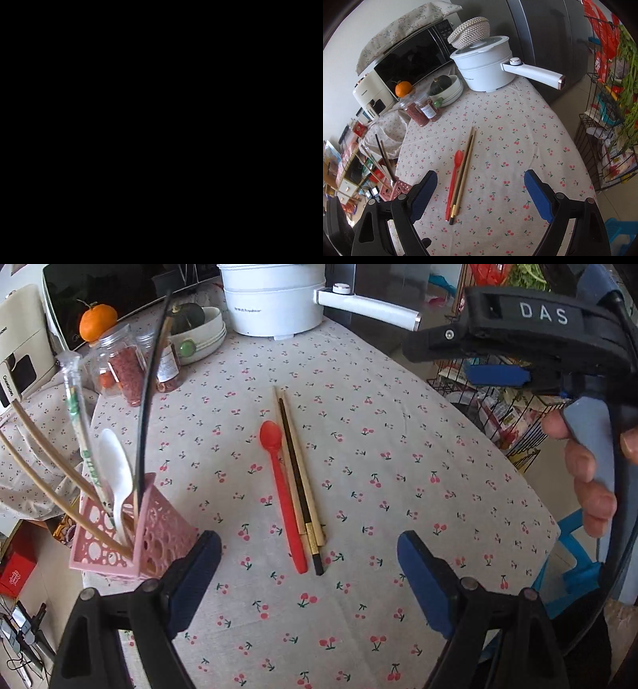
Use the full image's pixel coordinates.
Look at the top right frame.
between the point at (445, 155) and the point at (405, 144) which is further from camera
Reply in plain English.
the point at (405, 144)
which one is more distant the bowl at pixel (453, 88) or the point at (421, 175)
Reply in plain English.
The more distant is the bowl at pixel (453, 88).
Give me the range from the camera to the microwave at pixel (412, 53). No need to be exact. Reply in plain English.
About 41 centimetres.
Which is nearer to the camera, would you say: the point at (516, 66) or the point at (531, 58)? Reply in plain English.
The point at (516, 66).
